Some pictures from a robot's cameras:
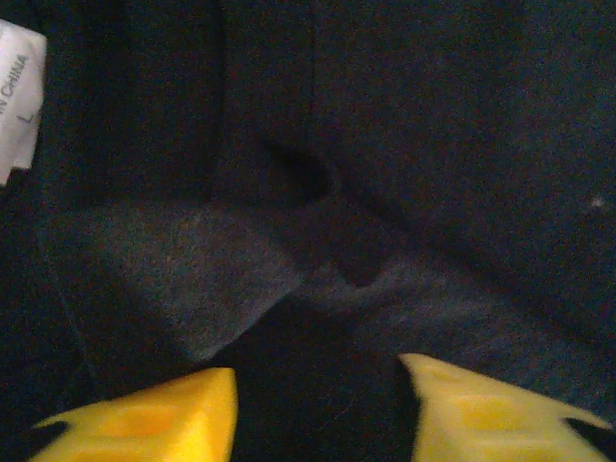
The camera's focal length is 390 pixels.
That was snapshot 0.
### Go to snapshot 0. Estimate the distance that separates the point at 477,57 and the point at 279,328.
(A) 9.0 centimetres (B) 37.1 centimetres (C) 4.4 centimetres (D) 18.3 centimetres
(A) 9.0 centimetres

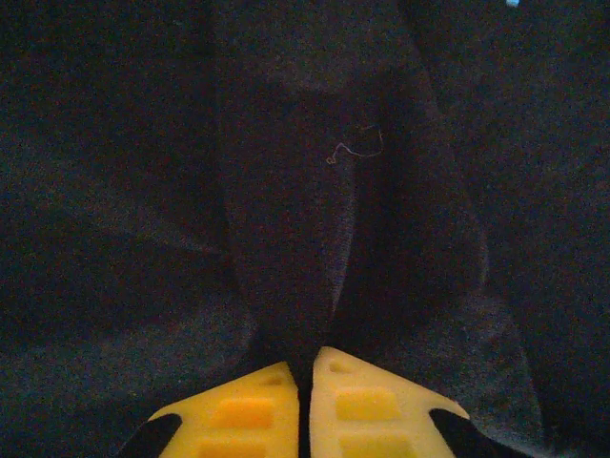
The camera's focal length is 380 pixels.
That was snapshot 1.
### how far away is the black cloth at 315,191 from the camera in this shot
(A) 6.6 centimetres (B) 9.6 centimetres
(B) 9.6 centimetres

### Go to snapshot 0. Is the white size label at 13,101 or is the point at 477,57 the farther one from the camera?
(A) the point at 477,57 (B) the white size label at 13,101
(A) the point at 477,57

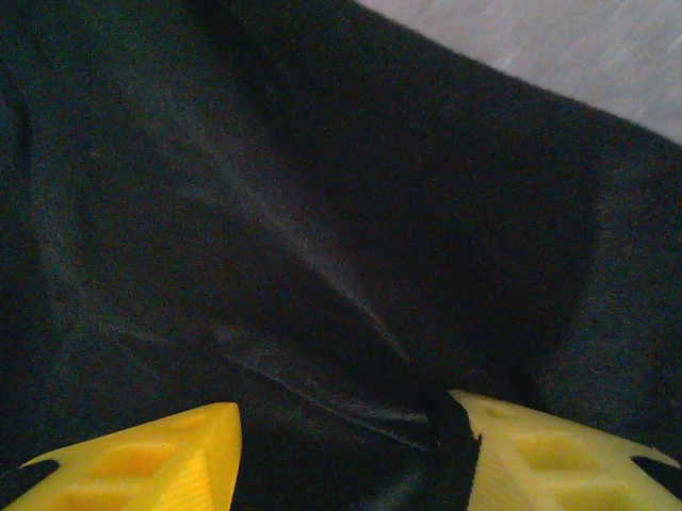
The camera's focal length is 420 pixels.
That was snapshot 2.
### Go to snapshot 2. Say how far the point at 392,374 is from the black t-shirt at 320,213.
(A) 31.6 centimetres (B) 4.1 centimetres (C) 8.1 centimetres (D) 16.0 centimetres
(B) 4.1 centimetres

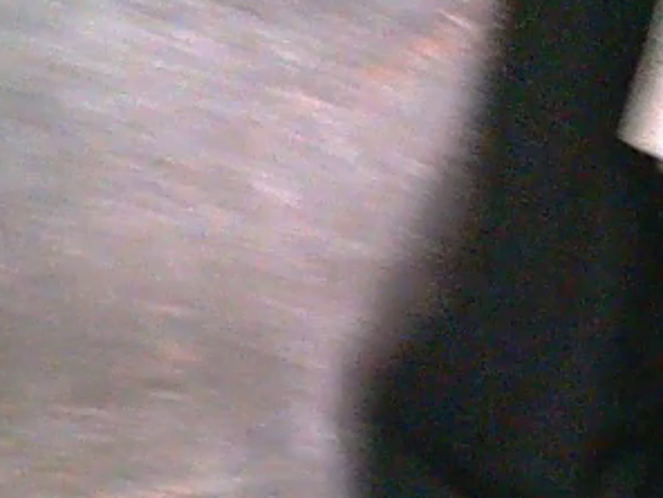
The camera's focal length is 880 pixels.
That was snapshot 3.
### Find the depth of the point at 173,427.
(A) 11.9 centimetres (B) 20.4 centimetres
(A) 11.9 centimetres

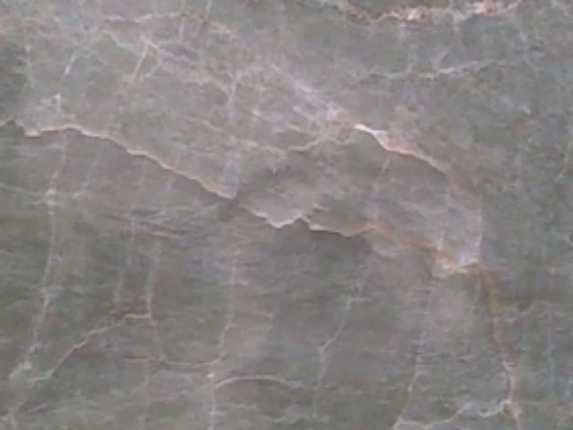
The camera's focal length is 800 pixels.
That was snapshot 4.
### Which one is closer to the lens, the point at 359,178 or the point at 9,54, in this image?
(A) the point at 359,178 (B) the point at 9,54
(B) the point at 9,54

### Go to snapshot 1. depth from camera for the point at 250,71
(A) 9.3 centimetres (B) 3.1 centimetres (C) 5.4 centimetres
(A) 9.3 centimetres

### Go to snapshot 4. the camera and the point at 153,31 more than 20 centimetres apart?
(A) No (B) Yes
(A) No

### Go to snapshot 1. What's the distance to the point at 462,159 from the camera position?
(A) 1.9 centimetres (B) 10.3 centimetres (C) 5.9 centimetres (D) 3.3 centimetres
(B) 10.3 centimetres

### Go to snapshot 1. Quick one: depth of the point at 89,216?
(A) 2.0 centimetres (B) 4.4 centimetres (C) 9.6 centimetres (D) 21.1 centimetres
(C) 9.6 centimetres

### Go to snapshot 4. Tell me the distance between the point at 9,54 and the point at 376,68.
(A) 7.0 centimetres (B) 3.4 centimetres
(A) 7.0 centimetres

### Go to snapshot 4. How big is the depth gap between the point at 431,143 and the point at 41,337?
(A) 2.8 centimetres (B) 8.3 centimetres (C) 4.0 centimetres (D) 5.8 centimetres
(A) 2.8 centimetres

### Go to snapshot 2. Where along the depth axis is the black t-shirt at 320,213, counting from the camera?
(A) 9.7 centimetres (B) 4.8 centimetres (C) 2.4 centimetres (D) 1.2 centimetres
(A) 9.7 centimetres

